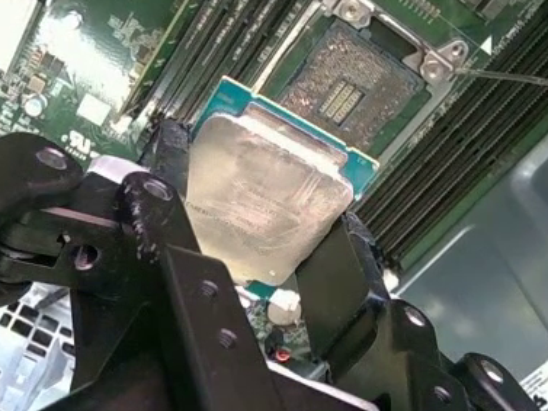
Given the thin locking lever at (x=525, y=77) and pixel (x=394, y=292), the farther one from the lens is pixel (x=394, y=292).
The camera is separated from pixel (x=101, y=129) by 27.7 centimetres.
Depth-wise, pixel (x=61, y=114) exceeds pixel (x=118, y=294) by 17.1 centimetres.
Pixel (x=207, y=249) sits deeper in the scene than pixel (x=212, y=401), by 8.8 centimetres.
